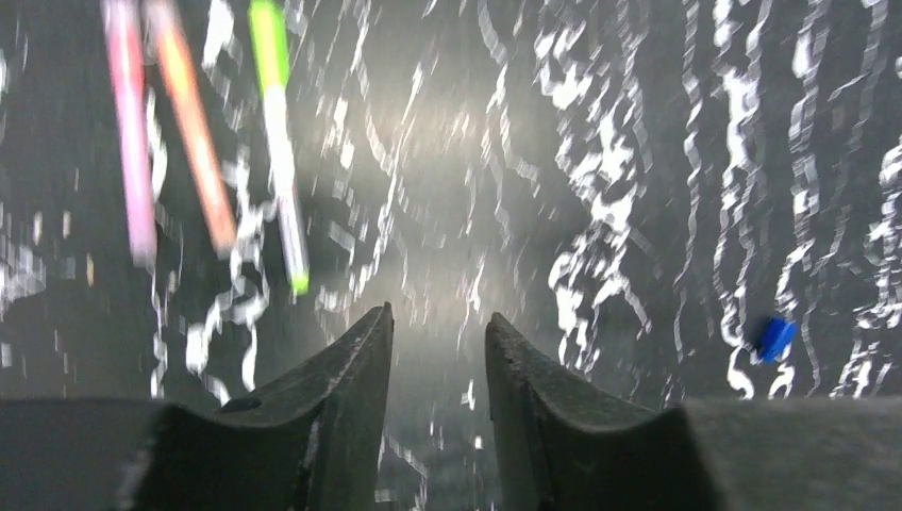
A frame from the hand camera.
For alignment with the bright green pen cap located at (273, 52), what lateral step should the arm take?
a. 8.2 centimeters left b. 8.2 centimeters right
a
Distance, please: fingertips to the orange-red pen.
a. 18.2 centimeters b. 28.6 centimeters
a
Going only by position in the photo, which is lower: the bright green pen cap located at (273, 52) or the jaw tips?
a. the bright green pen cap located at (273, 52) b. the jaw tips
b
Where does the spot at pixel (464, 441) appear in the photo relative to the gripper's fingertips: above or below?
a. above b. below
b
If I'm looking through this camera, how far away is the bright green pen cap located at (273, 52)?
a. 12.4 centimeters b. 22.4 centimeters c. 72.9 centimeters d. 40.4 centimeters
b
